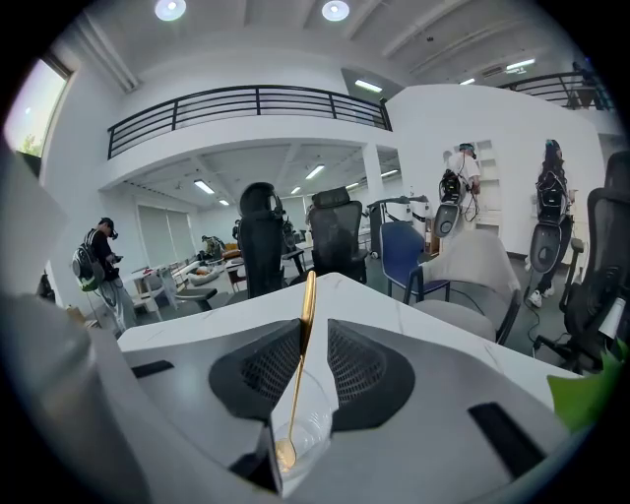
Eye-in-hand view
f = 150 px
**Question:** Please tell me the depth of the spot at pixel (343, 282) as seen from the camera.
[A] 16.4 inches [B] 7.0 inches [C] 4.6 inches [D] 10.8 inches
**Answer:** A

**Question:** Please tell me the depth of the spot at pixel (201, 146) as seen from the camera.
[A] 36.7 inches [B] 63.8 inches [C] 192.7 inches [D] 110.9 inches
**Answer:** B

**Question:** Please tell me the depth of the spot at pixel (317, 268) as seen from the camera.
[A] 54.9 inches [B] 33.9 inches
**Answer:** A

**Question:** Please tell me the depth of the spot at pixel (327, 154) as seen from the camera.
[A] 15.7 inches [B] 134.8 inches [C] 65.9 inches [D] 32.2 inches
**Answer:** B

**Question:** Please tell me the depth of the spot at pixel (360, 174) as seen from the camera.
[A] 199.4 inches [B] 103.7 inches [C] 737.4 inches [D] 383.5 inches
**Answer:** A

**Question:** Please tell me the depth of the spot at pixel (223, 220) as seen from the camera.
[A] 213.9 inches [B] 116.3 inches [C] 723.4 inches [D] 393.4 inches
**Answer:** A

